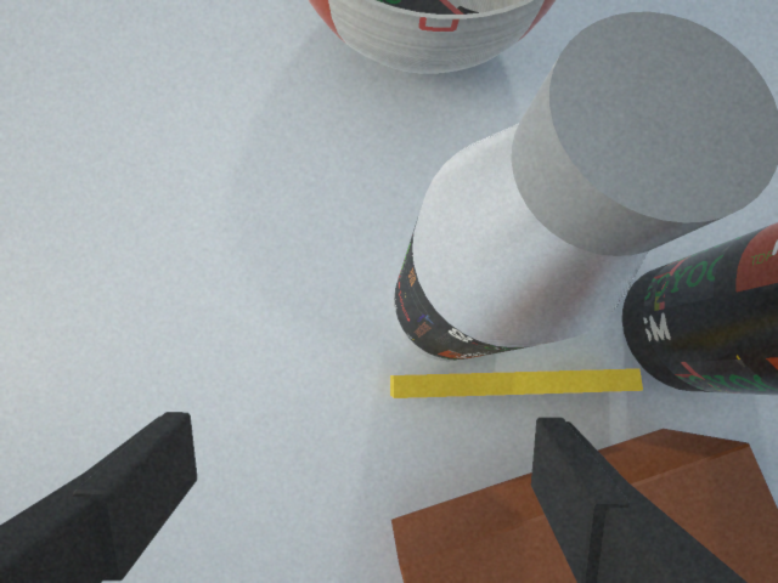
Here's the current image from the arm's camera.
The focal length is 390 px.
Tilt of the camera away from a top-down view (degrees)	13
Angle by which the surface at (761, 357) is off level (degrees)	90
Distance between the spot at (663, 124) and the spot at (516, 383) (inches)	5
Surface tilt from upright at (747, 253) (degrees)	0
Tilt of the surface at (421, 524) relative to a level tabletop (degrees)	90
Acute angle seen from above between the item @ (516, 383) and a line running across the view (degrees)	2
